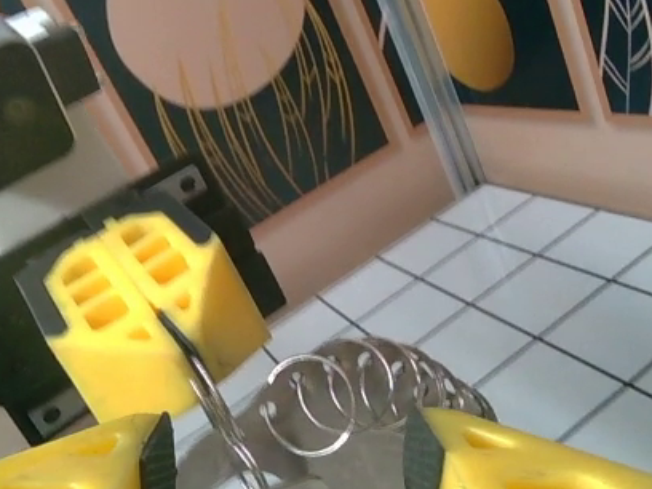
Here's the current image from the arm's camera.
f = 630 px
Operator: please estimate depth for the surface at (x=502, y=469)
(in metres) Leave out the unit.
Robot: 0.073
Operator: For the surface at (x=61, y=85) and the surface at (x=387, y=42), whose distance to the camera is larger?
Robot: surface at (x=387, y=42)
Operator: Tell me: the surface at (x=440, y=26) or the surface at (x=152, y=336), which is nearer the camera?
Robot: surface at (x=152, y=336)
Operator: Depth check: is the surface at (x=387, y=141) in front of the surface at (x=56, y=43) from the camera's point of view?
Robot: No.
